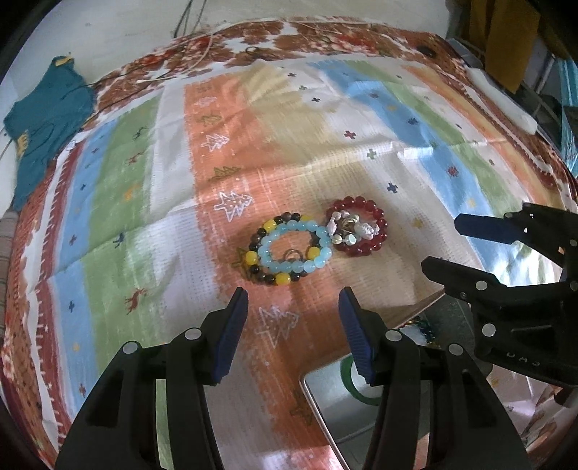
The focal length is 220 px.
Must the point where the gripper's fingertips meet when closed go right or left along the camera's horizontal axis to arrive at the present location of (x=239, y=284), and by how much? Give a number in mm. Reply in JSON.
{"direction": "left", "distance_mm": 49}

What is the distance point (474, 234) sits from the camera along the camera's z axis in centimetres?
12.8

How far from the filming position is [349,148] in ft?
0.864

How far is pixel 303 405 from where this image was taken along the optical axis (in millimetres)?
150

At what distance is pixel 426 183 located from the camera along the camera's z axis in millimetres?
261

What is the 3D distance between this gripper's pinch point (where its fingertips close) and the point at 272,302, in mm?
72

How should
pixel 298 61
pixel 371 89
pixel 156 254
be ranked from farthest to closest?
pixel 298 61
pixel 371 89
pixel 156 254

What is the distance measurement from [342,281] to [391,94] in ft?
1.398

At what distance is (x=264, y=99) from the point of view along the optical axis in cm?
34.0

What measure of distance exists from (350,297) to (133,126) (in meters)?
0.480

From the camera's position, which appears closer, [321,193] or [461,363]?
[461,363]

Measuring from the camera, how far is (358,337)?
8.3cm

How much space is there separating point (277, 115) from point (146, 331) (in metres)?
0.343

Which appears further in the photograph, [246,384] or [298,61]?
[298,61]

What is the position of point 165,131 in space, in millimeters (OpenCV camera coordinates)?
(-216, -183, 302)

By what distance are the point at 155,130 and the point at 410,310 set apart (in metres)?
0.463

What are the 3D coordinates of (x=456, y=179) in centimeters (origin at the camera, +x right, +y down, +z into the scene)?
(25.5, -9.2, 26.9)

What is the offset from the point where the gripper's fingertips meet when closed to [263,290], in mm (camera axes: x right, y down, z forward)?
(-27, 13, 70)

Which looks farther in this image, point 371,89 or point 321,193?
point 371,89

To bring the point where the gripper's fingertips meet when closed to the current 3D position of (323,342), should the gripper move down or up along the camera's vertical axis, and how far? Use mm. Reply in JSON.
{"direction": "down", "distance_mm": 59}

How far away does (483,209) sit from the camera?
250mm

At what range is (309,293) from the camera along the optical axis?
0.663ft

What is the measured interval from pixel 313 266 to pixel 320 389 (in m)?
0.112

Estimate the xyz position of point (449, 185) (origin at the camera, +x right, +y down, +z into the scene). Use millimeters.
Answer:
(234, -79, 265)

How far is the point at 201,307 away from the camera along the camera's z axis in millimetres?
185

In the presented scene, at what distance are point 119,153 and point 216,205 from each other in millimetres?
265

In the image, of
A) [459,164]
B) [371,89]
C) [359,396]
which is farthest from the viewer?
[371,89]
